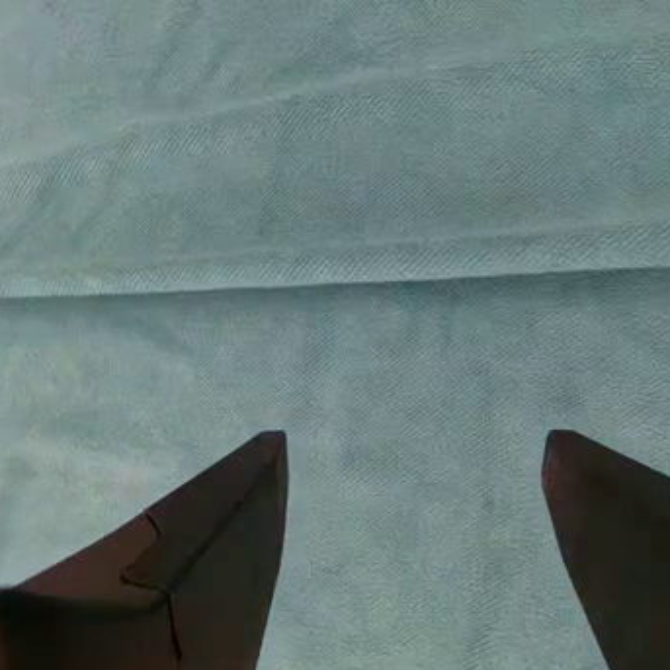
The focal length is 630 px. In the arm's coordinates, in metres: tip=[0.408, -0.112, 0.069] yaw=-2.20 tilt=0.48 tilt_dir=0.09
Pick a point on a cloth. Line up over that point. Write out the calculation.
Cloth: pixel (405, 231)
Where the gripper would land: (487, 418)
Offset right in the picture ≈ -0.024 m
Offset up in the picture ≈ 0.055 m
Picture right, in the arm's axes = (cos(yaw), sin(yaw)) = (cos(-2.20), sin(-2.20)) = (-0.589, -0.808)
Picture up, in the arm's axes = (-sin(yaw), cos(yaw)) = (0.808, -0.589)
Move = offset right * picture right + offset up * picture up = -0.024 * (-0.589, -0.808) + 0.055 * (0.808, -0.589) = (0.059, -0.013) m
New position = tip + move = (0.408, -0.112) + (0.059, -0.013) = (0.467, -0.125) m
Distance to move = sqrt(0.059^2 + (-0.013)^2) = 0.060 m
Already lined up (within 0.02 m)? 0.060 >= 0.02, so no
